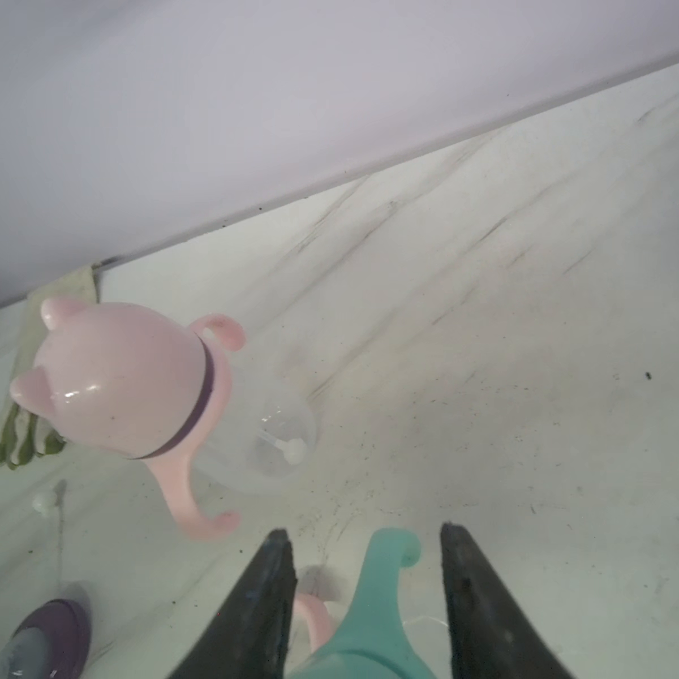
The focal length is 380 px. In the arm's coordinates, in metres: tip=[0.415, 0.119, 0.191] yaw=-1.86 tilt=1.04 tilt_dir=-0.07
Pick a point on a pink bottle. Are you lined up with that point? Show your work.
Pink bottle: pixel (135, 385)
Where the gripper would land, going straight down: (464, 565)
Gap right in the image ≈ -0.111 m
Gap up in the image ≈ 0.060 m
Image right, in the arm's axes = (cos(yaw), sin(yaw)) = (cos(-1.86), sin(-1.86)) = (-0.285, -0.958)
Image up, in the arm's axes = (-sin(yaw), cos(yaw)) = (0.958, -0.285)
Move = gap right × image right + gap up × image up = -0.111 × (-0.285, -0.958) + 0.060 × (0.958, -0.285) = (0.089, 0.089) m
Goal = tip + move = (0.415, 0.119) + (0.089, 0.089) = (0.504, 0.208) m
Length of the move = √(0.089² + 0.089²) = 0.126 m
Lined up (within 0.02 m)? 0.126 ≥ 0.02, so no
